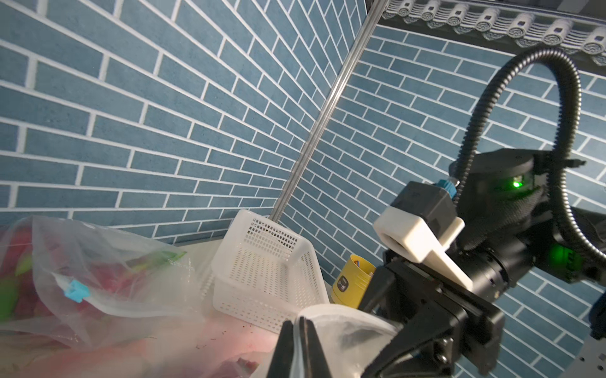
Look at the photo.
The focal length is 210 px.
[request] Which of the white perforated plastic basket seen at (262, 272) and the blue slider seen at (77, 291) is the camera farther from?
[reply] The white perforated plastic basket.
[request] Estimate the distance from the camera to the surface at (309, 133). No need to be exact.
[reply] 83 centimeters.
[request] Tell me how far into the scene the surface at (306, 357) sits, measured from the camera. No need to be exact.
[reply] 7 centimeters.
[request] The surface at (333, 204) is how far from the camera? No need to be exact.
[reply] 81 centimeters.
